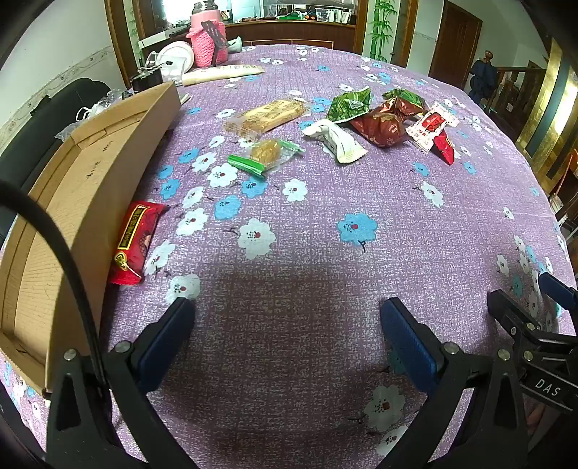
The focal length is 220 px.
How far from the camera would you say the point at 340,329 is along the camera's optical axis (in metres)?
0.103

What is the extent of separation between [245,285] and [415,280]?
10.0cm

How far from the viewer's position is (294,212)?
0.468 feet

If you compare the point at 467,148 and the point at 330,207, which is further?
the point at 467,148

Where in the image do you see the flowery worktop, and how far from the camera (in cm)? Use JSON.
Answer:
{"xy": [325, 202], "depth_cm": 14.8}

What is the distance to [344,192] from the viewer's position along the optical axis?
0.153 metres

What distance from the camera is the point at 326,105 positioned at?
0.754ft

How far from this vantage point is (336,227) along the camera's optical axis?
137 millimetres

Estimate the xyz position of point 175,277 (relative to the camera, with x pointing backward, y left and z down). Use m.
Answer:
(-0.114, 0.063, 0.023)

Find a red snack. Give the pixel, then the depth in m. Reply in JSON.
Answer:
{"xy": [136, 242], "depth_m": 0.115}

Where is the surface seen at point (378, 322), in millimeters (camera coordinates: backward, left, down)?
(-105, -48, 45)

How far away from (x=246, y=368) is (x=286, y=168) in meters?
0.139

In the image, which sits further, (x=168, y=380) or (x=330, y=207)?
(x=330, y=207)

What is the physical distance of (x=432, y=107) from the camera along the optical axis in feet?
0.603

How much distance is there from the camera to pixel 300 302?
11.2 centimetres

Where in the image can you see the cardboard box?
[90, 188]

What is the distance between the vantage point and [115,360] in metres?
0.052

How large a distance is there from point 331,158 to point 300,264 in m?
0.100

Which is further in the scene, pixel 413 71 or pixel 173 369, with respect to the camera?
pixel 413 71

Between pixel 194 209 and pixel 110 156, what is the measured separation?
15.0cm
